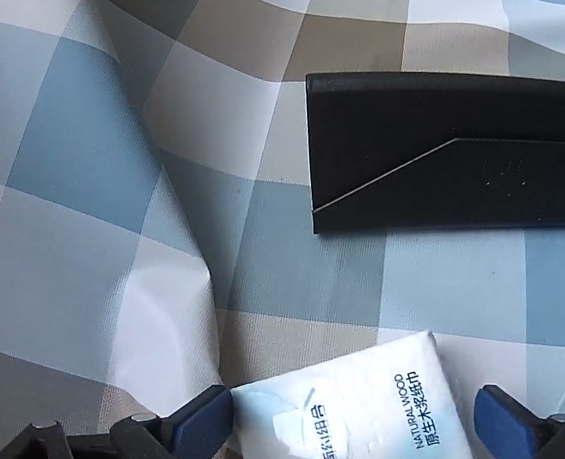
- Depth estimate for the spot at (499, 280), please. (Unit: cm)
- 17.6 centimeters
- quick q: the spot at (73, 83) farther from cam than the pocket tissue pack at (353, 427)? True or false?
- true
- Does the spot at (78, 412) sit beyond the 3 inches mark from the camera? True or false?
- true
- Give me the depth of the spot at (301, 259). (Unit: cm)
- 19.2 centimeters
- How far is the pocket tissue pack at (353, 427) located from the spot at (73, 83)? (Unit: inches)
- 6.4 inches
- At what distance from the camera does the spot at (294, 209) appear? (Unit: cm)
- 20.3 centimeters
